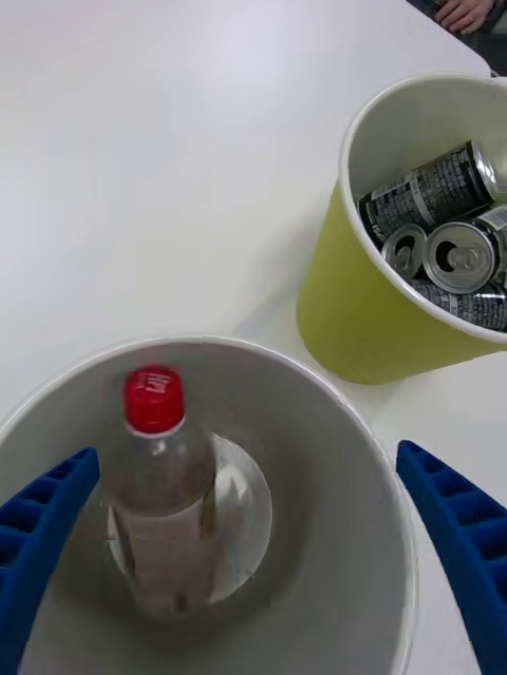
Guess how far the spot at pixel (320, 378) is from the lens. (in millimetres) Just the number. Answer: 210
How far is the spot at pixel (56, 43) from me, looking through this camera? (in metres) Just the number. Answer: 0.554
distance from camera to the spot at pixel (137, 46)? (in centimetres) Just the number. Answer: 56.2
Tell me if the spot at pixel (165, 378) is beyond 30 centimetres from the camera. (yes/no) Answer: No.
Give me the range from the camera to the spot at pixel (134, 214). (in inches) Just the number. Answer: 19.2
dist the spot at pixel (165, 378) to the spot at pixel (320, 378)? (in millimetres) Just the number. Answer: 82
